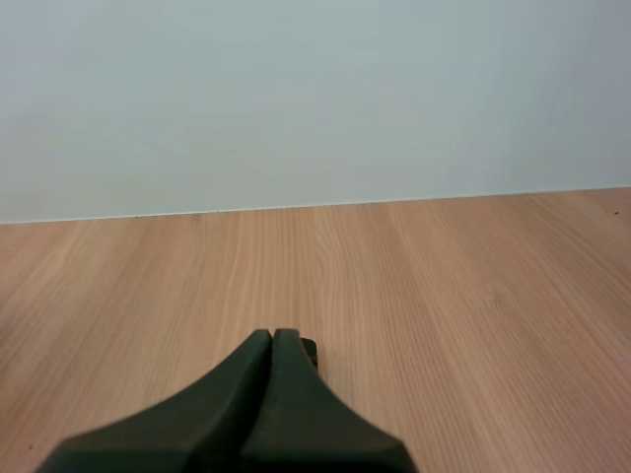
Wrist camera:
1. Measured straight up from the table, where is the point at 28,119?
~11.6 centimeters
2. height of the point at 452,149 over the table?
~6.0 centimeters
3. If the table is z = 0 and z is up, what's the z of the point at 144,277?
~0.0 centimeters
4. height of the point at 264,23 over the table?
~18.7 centimeters
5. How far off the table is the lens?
~22.0 centimeters
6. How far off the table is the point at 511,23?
~17.8 centimeters
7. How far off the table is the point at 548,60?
~14.6 centimeters
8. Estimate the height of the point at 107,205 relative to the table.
~1.7 centimeters
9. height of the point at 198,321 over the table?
~0.0 centimeters
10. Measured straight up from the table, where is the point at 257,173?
~4.5 centimeters
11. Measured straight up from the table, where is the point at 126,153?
~7.6 centimeters
